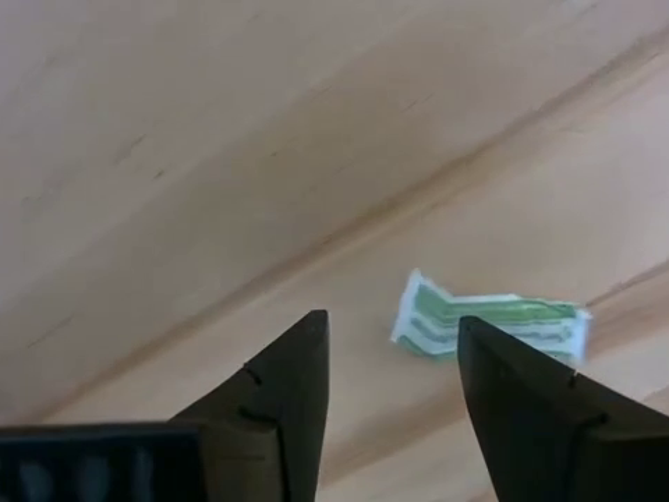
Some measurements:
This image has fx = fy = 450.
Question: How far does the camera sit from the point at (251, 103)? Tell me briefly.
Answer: I'd estimate 3.9in.

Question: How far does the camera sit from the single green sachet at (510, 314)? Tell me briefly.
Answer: I'd estimate 4.7in.

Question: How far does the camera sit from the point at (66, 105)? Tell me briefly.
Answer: I'd estimate 3.9in.

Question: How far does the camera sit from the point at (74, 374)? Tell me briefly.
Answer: I'd estimate 4.9in.

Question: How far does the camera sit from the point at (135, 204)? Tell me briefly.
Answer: I'd estimate 4.2in.

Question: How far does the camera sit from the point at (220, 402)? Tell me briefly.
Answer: I'd estimate 2.6in.

